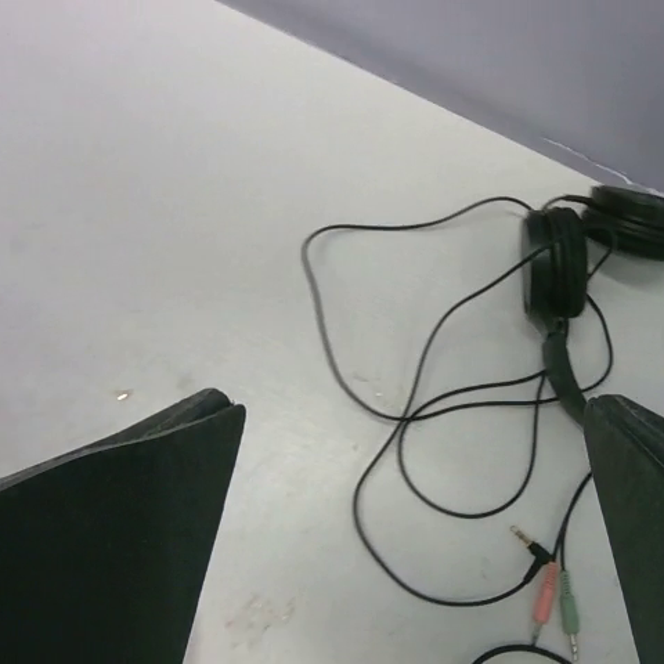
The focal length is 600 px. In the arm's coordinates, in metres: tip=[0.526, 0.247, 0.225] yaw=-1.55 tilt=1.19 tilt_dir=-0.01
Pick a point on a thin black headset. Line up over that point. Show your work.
Thin black headset: at (637, 222)
Where the gripper would land: (386, 477)
Offset right in the image ~ 0.146 m
Offset up in the image ~ 0.145 m
Image right, in the arm's axes = (cos(yaw), sin(yaw)) = (cos(-1.55), sin(-1.55)) = (0.021, -1.000)
Image up, in the arm's axes = (-sin(yaw), cos(yaw)) = (1.000, 0.021)
Move = offset right * image right + offset up * image up = 0.146 * (0.021, -1.000) + 0.145 * (1.000, 0.021) = (0.148, -0.143) m
New position = tip + move = (0.526, 0.247) + (0.148, -0.143) = (0.674, 0.104) m
Length of the move = sqrt(0.148**2 + (-0.143)**2) = 0.206 m
Already lined up (within 0.02 m)? 0.206 >= 0.02, so no
